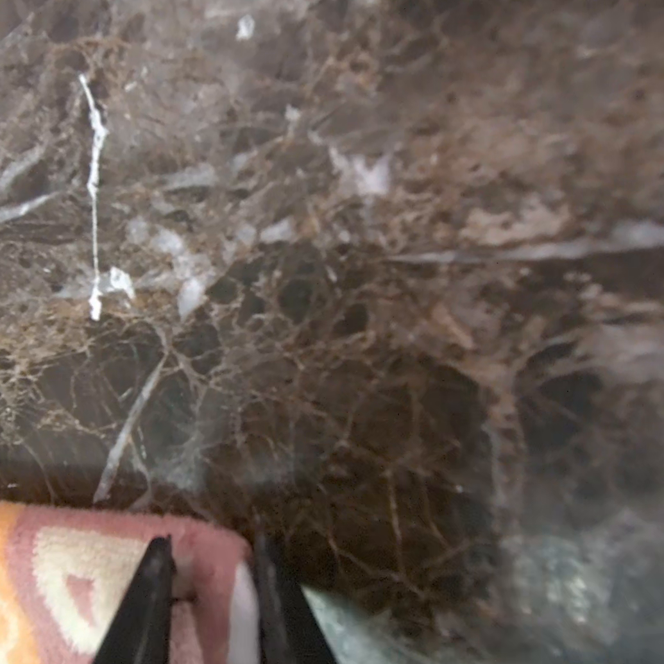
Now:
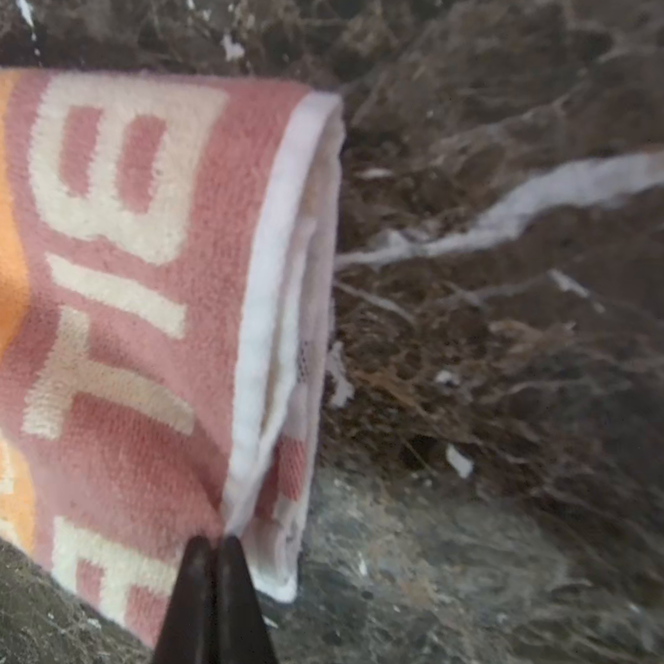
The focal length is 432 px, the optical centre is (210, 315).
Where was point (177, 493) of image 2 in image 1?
out of view
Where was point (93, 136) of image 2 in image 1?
moved
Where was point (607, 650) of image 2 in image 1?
out of view
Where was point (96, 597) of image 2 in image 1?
out of view
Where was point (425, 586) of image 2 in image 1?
out of view
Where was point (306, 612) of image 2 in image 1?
out of view
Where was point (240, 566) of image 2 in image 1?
moved
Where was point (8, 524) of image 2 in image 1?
out of view
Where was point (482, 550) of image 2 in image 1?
out of view
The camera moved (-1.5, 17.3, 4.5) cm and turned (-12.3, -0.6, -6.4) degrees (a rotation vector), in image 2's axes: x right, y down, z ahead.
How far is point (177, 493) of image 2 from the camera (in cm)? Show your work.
Match in image 1: out of view, so can't triangulate
Depth ≈ 9.8 cm
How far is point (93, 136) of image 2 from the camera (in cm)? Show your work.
Match in image 1: it moved, so can't triangulate
Depth ≈ 9.0 cm
